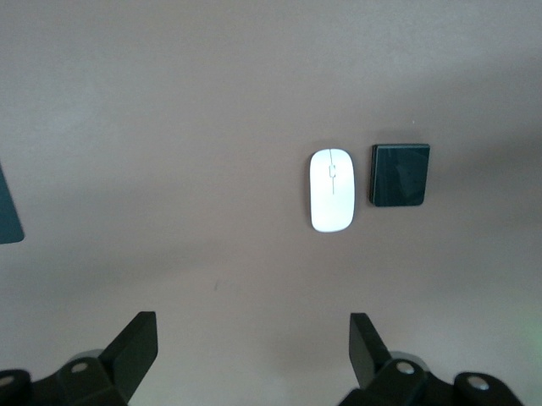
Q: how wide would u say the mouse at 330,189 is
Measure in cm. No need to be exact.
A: 6
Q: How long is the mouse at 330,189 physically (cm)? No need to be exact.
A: 11
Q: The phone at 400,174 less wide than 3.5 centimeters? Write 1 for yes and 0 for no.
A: 0
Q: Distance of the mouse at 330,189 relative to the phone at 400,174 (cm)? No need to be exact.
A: 10
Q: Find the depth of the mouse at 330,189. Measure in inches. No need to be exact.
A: 17
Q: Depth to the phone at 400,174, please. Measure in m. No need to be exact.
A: 0.43
